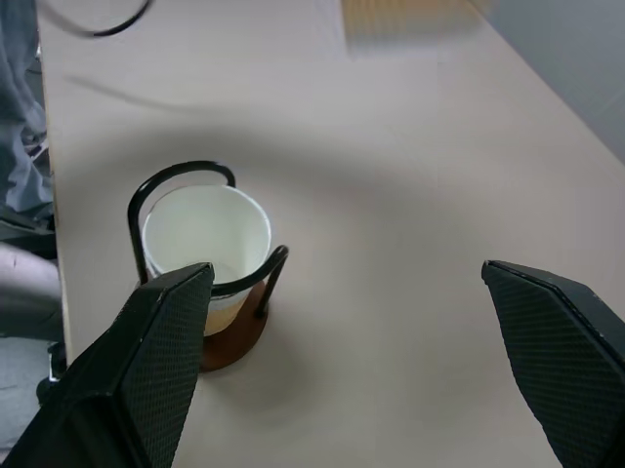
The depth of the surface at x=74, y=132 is 39 centimeters.
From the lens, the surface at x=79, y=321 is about 29 centimeters away.
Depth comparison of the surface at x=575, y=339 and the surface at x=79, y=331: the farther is the surface at x=79, y=331.
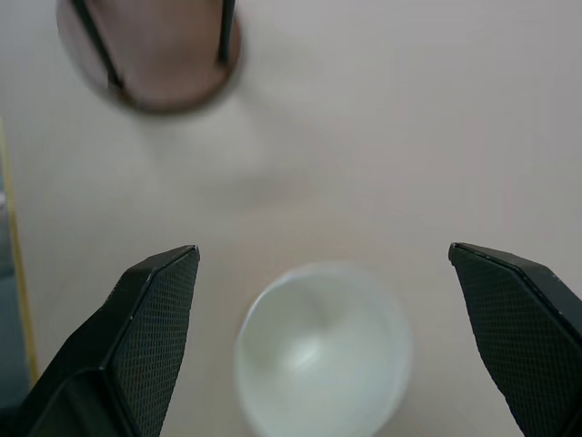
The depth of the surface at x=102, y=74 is 22 centimeters.
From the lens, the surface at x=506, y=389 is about 8 centimeters away.
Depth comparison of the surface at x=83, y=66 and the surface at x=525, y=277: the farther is the surface at x=83, y=66.
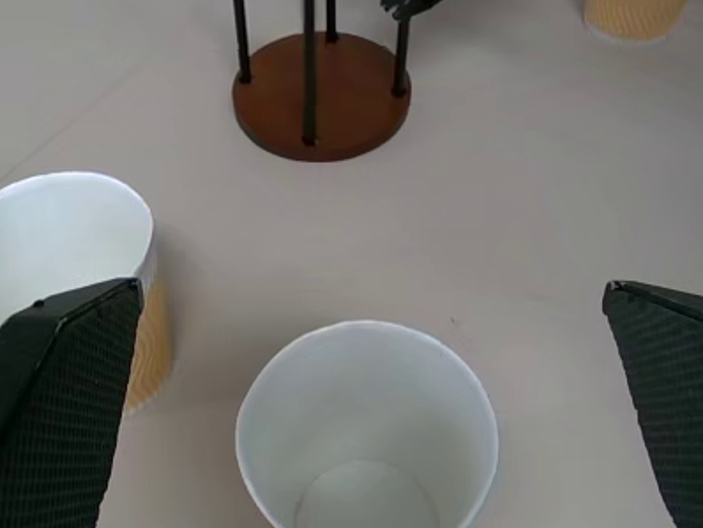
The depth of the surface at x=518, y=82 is 42 centimeters.
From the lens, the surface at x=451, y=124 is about 40 centimeters away.
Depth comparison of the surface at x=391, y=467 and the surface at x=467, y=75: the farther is the surface at x=467, y=75.
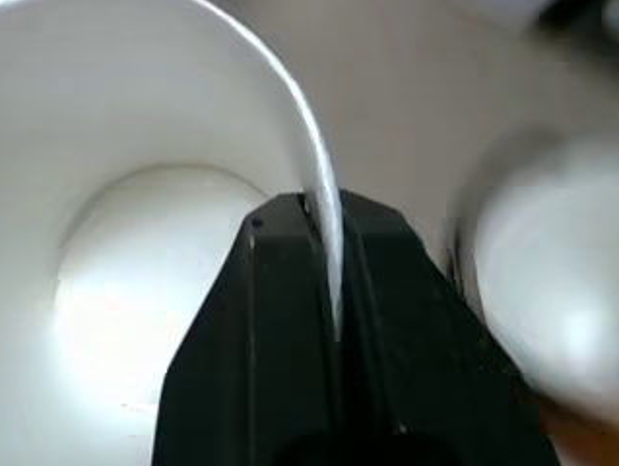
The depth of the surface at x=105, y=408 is 15 centimeters.
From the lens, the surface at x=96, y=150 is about 14 centimeters away.
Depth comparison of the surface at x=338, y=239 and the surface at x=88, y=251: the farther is the surface at x=88, y=251.
